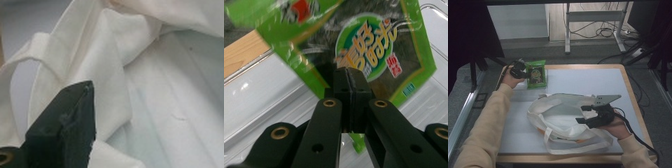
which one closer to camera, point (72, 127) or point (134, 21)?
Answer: Point (72, 127).
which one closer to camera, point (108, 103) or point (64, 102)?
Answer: Point (64, 102).
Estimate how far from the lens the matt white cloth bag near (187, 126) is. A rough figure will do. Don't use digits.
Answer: Twenty-five centimetres.
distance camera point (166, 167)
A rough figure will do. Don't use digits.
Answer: Twenty-three centimetres.
